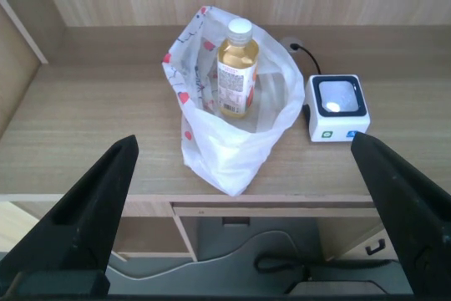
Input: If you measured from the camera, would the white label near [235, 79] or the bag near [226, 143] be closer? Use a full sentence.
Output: Between the bag near [226, 143] and the white label near [235, 79], the nearer to the camera turns out to be the bag.
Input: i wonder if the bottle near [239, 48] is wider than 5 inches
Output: no
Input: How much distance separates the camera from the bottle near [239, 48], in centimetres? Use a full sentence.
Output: The distance between the lens and the bottle near [239, 48] is 42.0 centimetres.
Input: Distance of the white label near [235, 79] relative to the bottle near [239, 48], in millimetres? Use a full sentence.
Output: Between the bottle near [239, 48] and the white label near [235, 79], the distance is 50 millimetres.
